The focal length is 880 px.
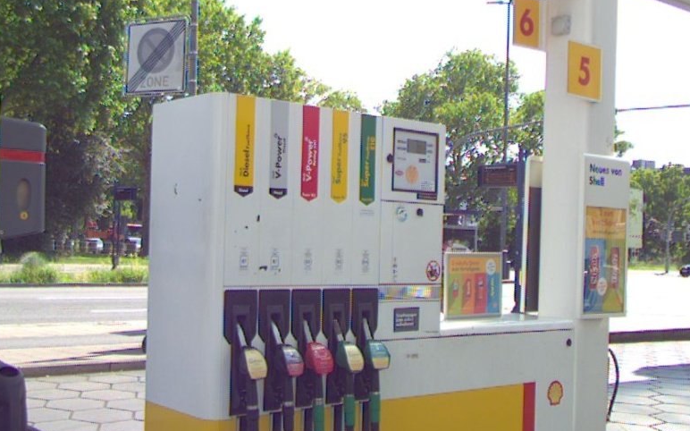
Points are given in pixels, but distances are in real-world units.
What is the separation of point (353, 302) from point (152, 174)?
981mm

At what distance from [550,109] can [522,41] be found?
1.42ft

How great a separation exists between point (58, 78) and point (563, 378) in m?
36.9

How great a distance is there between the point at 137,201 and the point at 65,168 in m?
42.8

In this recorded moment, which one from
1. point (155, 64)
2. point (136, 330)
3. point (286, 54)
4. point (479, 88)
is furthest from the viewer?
point (479, 88)

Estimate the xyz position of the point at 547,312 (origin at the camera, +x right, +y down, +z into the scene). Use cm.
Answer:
(105, 49, 474)

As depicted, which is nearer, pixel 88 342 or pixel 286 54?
pixel 88 342

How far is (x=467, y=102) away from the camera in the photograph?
75.0m

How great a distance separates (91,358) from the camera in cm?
892

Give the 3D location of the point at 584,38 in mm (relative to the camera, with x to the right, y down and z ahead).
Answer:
(1290, -929, 4983)

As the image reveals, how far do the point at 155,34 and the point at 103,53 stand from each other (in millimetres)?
30225

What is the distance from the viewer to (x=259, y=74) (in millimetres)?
63189

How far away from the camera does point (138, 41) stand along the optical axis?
12357mm

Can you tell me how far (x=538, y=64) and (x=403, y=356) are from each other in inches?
83.6

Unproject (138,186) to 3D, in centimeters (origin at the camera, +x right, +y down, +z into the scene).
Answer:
(-84, -11, 352)

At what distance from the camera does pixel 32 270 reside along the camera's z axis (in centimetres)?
2508

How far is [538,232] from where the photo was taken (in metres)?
5.19

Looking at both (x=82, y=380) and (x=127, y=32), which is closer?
(x=82, y=380)

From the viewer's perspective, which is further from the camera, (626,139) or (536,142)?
(626,139)

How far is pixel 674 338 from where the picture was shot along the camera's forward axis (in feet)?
49.3

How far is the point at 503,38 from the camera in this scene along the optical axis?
5278mm

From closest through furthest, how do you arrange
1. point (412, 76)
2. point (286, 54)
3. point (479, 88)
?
point (286, 54)
point (479, 88)
point (412, 76)

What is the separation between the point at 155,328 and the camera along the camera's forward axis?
343 cm
